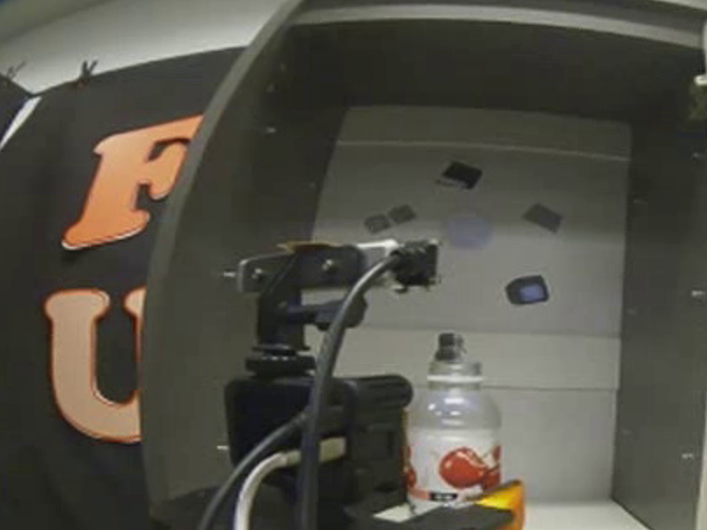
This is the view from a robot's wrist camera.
Is the cabinet at pixel (240,238) less than 100 cm from the camera?

Yes.

Which is at less depth: the spot at (340,60) or the spot at (151,191)?

spot at (340,60)

Figure out whether the spot at (637,217) or the spot at (424,439) is nearer the camera.

spot at (424,439)

between the spot at (230,347) and the spot at (683,399) which is further from camera

spot at (230,347)

quick q: the spot at (179,438) under 16 cm from the cam?

No.

Checking: how far is the cabinet at pixel (240,238) from the spot at (683,399) (cm)? Leave out the unit.

40.7

